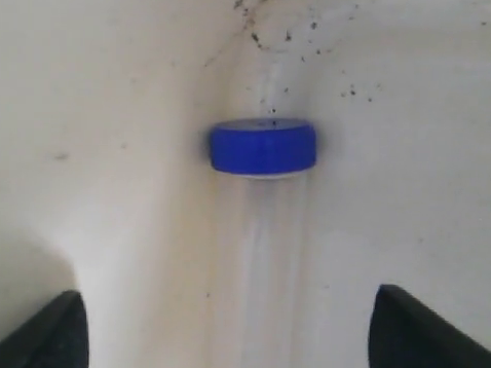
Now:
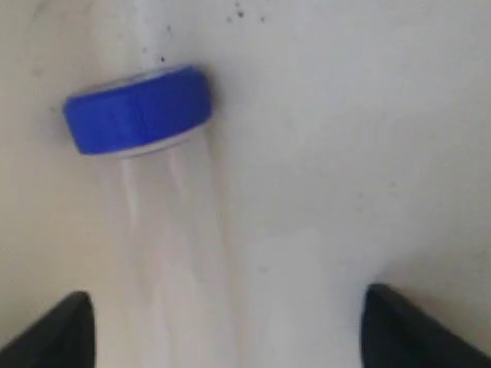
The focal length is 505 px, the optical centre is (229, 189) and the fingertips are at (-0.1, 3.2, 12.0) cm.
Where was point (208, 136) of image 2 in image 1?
[308, 177]
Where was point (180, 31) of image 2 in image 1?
[294, 93]
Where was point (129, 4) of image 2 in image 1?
[261, 67]
